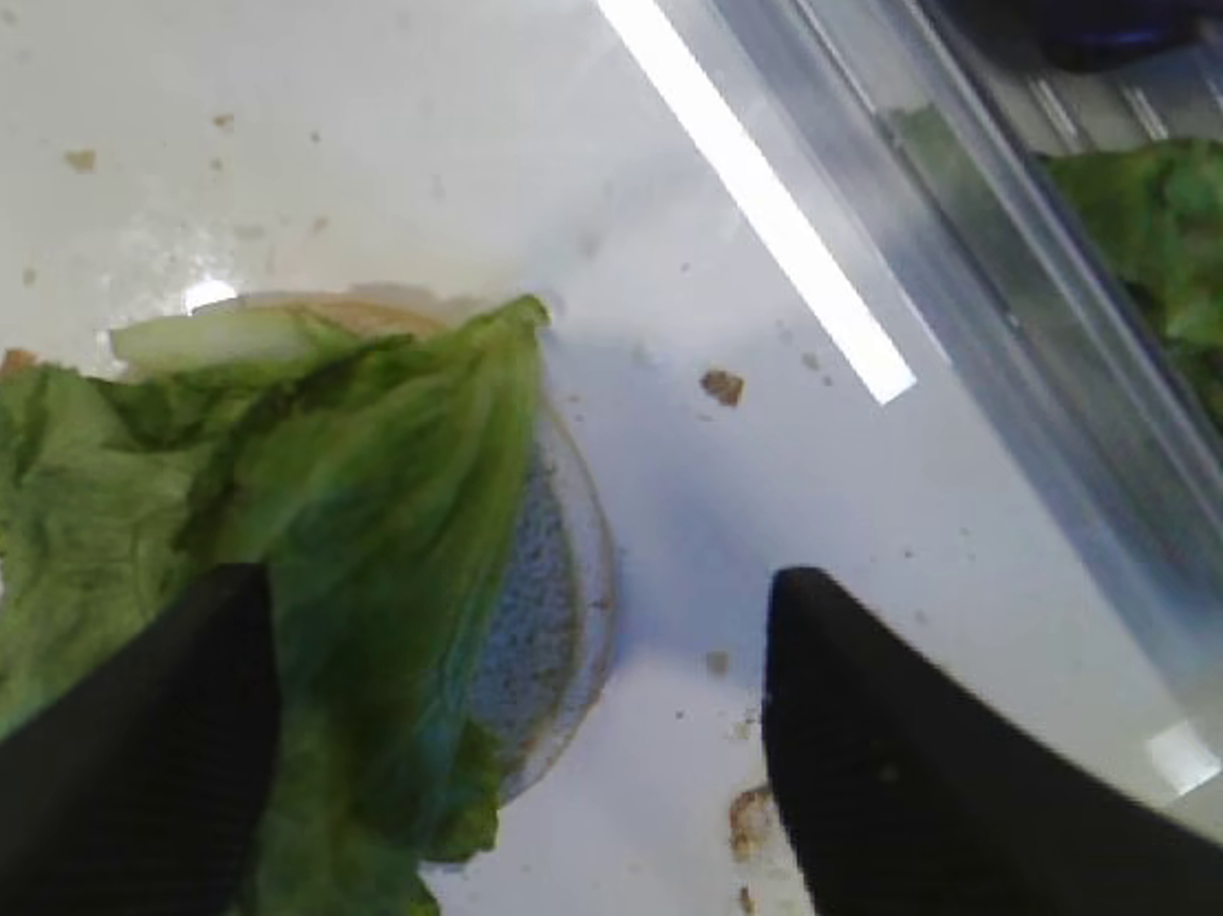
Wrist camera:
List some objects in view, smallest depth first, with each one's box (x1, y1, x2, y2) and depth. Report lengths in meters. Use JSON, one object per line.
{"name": "brown crumb", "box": [700, 369, 744, 408], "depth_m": 0.180}
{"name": "brown crumb", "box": [729, 786, 773, 863], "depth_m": 0.191}

